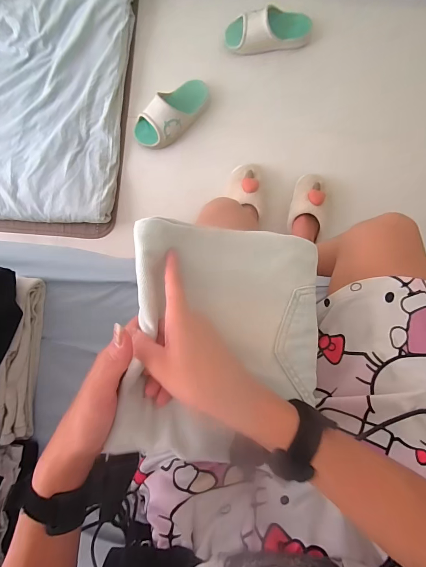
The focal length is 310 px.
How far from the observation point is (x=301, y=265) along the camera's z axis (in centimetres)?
35.0

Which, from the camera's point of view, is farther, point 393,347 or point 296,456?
point 393,347

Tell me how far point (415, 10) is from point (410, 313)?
4.259ft

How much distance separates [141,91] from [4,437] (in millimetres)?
1044

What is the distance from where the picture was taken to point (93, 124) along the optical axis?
983 mm

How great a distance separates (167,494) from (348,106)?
3.889 feet

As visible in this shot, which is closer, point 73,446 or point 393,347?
point 73,446

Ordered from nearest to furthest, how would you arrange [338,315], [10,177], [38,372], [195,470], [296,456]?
[296,456] → [195,470] → [338,315] → [38,372] → [10,177]

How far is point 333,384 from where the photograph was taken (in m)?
0.408

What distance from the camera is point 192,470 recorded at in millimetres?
379

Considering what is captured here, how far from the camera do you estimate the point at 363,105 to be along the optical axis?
3.502 ft

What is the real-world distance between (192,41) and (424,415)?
3.928 ft

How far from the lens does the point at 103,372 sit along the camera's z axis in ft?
0.852

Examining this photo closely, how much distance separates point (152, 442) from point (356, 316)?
29.7 cm

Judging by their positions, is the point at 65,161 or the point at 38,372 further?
the point at 65,161

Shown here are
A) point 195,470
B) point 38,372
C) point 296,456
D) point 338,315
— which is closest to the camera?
point 296,456

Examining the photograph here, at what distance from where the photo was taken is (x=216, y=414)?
0.836 ft

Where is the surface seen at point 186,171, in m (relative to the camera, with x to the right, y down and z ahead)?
(-0.085, -0.363, 1.008)

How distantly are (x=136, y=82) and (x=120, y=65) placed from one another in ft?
0.211

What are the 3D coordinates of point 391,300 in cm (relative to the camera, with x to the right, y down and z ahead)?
(23.0, 2.2, 40.2)

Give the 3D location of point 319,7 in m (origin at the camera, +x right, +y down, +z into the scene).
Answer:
(0.372, -0.964, 1.087)

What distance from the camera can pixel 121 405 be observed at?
28.7 cm

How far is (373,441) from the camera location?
1.226 feet
